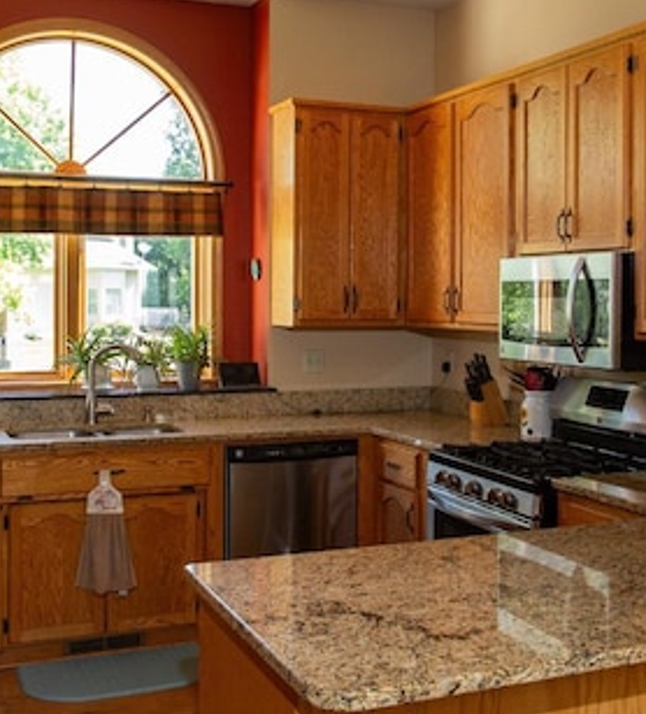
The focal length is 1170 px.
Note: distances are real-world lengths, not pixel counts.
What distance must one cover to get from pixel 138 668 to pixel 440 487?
4.49 feet

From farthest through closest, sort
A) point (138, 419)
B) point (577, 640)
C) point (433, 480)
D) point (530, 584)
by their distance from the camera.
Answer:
point (138, 419)
point (433, 480)
point (530, 584)
point (577, 640)

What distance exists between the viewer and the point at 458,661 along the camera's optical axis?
1.75m

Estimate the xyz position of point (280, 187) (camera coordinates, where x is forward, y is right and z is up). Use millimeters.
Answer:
(5250, -187, 739)

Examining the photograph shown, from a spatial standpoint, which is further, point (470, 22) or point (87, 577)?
point (470, 22)

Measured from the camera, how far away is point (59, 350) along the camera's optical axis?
17.8 ft

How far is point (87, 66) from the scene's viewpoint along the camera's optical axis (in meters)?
5.47

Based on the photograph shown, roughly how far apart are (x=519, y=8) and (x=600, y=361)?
6.13 feet

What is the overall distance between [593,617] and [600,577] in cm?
32

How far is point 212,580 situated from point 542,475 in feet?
5.65

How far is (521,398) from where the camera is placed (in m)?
4.93

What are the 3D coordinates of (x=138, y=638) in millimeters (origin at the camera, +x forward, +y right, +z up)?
(4725, -756, -1154)

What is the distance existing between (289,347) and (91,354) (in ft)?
3.07

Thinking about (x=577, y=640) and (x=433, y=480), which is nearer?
(x=577, y=640)

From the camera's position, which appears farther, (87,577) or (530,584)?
(87,577)

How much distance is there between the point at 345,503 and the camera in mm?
4971

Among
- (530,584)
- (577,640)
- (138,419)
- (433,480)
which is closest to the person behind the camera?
(577,640)

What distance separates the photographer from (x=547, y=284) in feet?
13.3

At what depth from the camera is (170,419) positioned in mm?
5250

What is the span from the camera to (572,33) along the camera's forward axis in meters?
4.54

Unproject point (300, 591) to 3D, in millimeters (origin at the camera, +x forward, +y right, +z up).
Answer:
(2173, -42, -444)

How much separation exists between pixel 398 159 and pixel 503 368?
1.04 metres

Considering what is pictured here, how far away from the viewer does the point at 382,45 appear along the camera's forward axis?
5.61 metres
